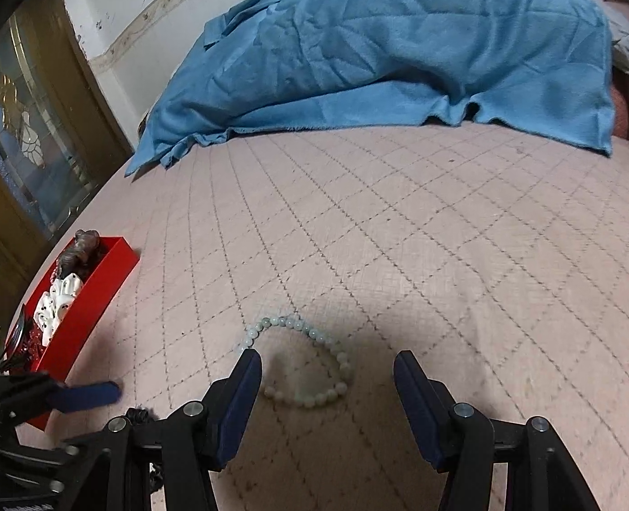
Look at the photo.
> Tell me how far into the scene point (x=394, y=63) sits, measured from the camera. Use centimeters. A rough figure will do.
31
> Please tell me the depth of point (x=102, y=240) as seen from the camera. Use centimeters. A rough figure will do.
28
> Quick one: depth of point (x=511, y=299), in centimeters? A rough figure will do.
12
